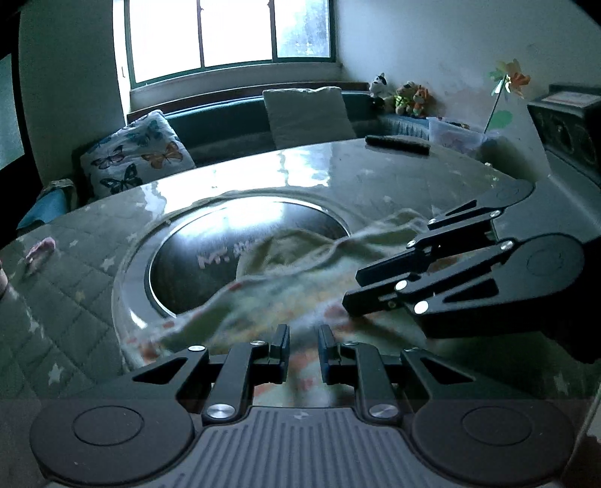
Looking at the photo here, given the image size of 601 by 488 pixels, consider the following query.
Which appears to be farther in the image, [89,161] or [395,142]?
[89,161]

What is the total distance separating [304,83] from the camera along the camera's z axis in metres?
2.26

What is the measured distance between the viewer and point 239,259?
10.59 inches

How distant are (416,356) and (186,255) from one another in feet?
0.91

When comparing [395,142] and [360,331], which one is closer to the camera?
[360,331]

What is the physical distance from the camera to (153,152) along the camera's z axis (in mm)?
1348

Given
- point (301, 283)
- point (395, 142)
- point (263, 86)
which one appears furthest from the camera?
point (263, 86)

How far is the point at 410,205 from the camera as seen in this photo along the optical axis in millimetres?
373

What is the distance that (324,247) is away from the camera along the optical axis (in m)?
0.27

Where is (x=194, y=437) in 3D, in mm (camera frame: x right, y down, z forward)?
(-24, 38, 49)

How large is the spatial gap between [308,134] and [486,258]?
190.3cm

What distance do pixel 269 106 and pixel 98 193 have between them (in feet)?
4.02

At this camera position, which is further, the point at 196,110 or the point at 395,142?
the point at 196,110

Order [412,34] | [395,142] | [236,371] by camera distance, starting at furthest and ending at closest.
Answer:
1. [412,34]
2. [395,142]
3. [236,371]

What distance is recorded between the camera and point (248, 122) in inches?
67.88

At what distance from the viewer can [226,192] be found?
0.43 m

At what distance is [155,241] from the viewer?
1.075 feet

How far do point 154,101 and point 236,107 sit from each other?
0.96 metres

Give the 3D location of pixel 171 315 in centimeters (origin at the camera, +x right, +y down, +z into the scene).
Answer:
(-12.0, 4.8, 23.1)

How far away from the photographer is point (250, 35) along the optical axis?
2.01 meters

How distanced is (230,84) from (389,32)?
4.942 feet

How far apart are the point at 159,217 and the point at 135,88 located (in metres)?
2.38

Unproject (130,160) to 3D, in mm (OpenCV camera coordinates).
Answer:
(-976, -581, 1276)
